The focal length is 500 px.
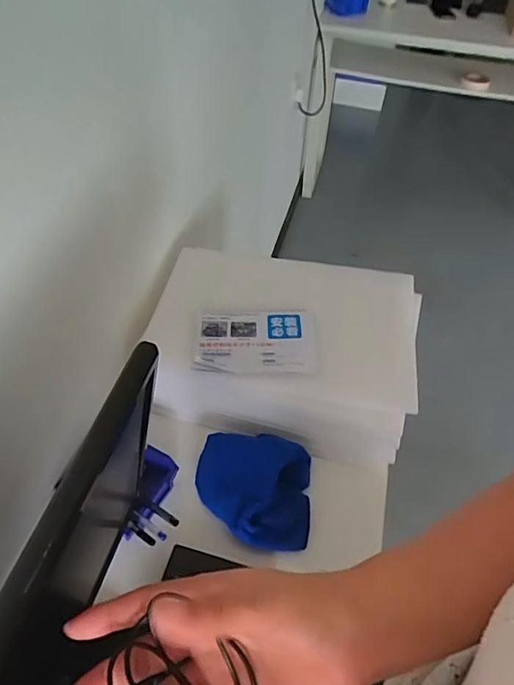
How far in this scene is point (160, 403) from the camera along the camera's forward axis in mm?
713

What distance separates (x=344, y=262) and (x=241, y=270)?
151.1 centimetres

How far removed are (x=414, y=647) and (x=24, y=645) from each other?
0.432 meters

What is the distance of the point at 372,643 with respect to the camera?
0.259m

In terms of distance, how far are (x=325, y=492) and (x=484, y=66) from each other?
1503mm

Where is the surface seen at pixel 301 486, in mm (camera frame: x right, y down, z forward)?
(57, 186, 647)

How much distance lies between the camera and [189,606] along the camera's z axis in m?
0.235

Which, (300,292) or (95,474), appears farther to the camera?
(300,292)

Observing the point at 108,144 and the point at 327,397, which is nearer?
the point at 327,397

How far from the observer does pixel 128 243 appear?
0.812 metres

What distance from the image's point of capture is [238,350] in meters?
0.682

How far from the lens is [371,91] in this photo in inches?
80.69

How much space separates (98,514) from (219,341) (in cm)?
26.5

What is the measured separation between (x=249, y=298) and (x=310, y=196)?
1404mm

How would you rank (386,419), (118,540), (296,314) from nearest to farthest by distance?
(118,540) < (386,419) < (296,314)

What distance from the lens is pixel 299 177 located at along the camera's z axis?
1.935 meters

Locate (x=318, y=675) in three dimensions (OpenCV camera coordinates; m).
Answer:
(0.032, 0.172, 0.258)

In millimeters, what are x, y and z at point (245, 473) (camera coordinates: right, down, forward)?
(-15, 168, 642)

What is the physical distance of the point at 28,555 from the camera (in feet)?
1.811

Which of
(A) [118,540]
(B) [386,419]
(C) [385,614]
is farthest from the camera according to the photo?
(B) [386,419]

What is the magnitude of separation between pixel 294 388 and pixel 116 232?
0.390 meters

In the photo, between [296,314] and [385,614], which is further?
[296,314]

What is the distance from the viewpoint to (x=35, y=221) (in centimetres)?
78.7
